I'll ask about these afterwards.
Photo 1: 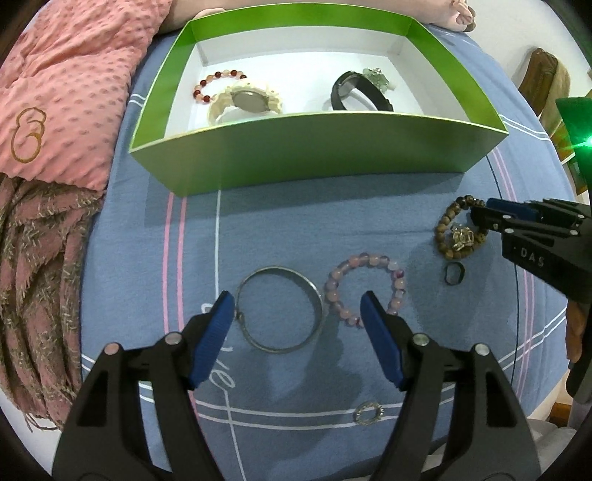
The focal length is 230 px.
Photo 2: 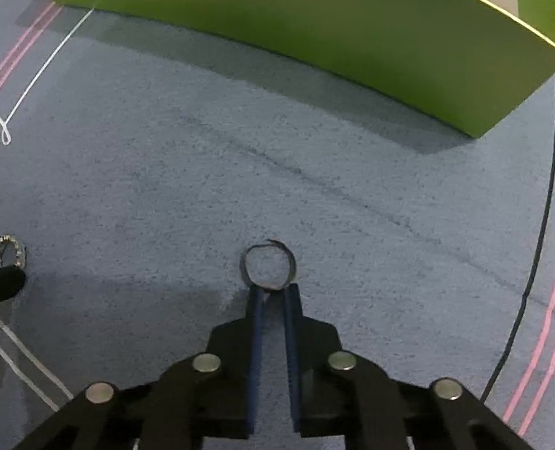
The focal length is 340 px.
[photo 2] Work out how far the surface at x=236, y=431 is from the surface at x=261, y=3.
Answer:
14.7 cm
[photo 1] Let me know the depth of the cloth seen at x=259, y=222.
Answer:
16.6 cm
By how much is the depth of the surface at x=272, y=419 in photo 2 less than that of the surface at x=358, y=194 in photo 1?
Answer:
4.9 cm
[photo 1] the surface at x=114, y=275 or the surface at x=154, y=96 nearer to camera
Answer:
the surface at x=154, y=96
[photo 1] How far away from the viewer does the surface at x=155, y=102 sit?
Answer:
12.1 cm
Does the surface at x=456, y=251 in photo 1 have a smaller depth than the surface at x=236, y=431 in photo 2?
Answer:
no
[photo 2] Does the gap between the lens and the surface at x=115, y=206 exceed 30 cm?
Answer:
no
